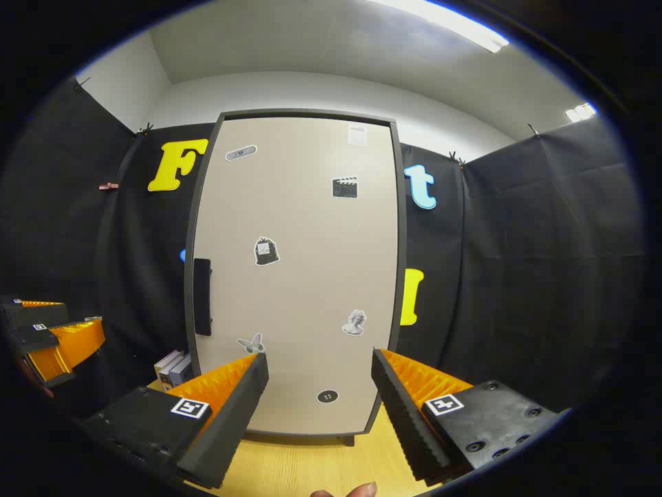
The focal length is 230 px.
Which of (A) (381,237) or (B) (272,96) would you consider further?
(B) (272,96)

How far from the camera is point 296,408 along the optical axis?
0.297 m

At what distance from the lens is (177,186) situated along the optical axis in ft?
2.312

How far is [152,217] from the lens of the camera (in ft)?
2.151

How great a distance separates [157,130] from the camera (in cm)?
65.3

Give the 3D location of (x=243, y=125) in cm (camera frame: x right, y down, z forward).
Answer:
(-15.6, -26.0, 32.2)

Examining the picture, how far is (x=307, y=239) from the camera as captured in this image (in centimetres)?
31.8

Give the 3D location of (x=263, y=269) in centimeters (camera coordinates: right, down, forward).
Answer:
(-9.8, 3.5, 30.7)

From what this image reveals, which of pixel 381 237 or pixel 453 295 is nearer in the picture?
pixel 381 237

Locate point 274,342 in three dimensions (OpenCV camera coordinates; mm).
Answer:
(-85, 164, 301)

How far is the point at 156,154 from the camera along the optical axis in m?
0.662

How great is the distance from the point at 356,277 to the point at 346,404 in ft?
0.893

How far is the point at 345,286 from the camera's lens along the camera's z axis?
0.318 meters

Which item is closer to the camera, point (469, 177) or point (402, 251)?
point (402, 251)

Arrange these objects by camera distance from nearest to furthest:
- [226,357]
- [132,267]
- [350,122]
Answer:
[226,357]
[350,122]
[132,267]

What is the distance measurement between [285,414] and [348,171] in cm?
50.7

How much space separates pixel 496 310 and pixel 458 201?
62.0 cm

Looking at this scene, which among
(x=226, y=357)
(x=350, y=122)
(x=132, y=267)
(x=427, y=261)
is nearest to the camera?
(x=226, y=357)

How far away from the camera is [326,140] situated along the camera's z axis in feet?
1.099

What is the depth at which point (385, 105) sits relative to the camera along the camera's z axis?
42.11 inches

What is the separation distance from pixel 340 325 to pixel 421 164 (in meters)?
0.997

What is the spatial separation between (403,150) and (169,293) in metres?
1.278

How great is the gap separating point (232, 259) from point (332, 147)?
261 millimetres
